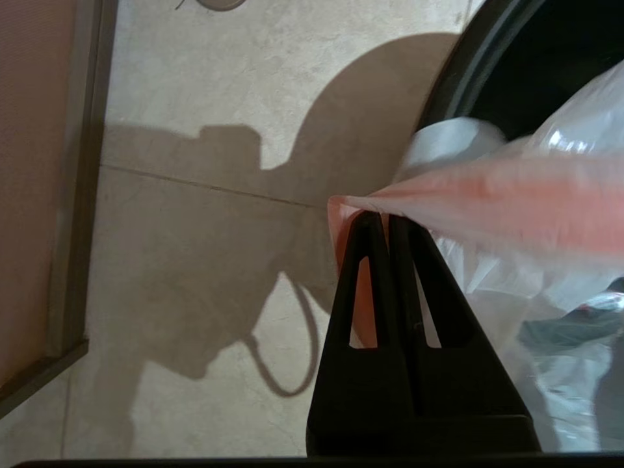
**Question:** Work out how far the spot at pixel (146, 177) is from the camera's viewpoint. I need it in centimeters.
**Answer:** Looks like 40.4 cm.

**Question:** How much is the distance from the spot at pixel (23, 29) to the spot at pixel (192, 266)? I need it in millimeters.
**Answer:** Looks like 218 mm.

